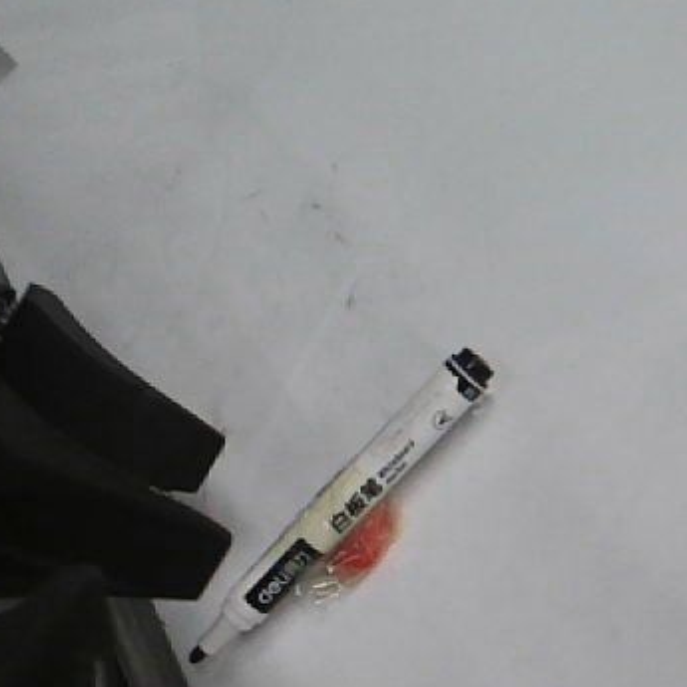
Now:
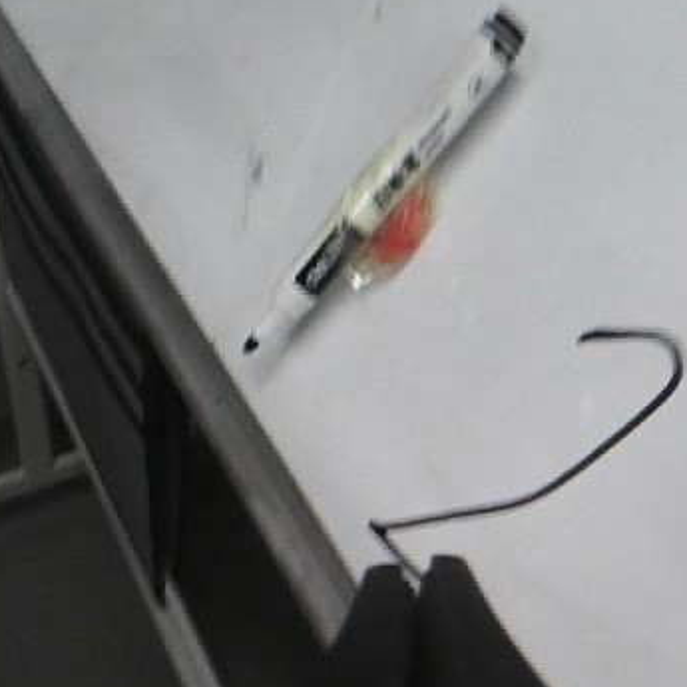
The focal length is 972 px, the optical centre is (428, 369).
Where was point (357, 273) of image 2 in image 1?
[312, 591]
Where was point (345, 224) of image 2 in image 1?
[300, 545]
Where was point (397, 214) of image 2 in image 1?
[356, 535]
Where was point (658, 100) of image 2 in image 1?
[624, 453]
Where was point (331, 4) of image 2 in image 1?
[305, 280]
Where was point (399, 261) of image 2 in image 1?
[359, 576]
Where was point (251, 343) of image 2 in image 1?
[199, 654]
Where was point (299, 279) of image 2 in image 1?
[251, 595]
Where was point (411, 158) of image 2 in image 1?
[371, 485]
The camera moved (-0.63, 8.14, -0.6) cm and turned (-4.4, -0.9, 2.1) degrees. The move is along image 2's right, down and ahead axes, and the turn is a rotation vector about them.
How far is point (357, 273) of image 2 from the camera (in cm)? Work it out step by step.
Match in image 1: (312, 591)
Lens distortion: small
With the camera's turn undone = (312, 591) rotated by (4.4, 0.9, -2.1) degrees = (336, 517)
Parallax in y = 517 − 273 = 244 px
Pixels from centre = 517 − 369 = 148 px
Depth = (focal length × move down − pixels from centre × move ahead) / parallax = (972 × 8.14 − 148 × (-0.6)) / 244 = (7912.08 − (-88.8)) / 244 = 8000.88 / 244 = 32.8 cm
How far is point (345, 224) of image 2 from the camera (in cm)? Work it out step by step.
Match in image 1: (300, 545)
Lens distortion: small
With the camera's turn undone = (300, 545) rotated by (4.4, 0.9, -2.1) degrees = (322, 473)
Parallax in y = 473 − 224 = 249 px
Pixels from centre = 473 − 369 = 104 px
Depth = (focal length × move down − pixels from centre × move ahead) / parallax = (972 × 8.14 − 104 × (-0.6)) / 249 = (7912.08 − (-62.4)) / 249 = 7974.48 / 249 = 32.0 cm
